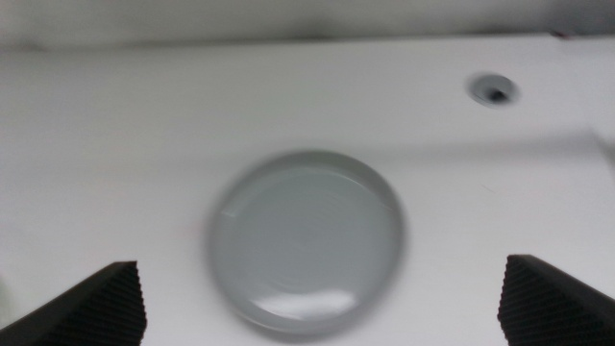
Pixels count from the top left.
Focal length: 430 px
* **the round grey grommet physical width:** 5.6 centimetres
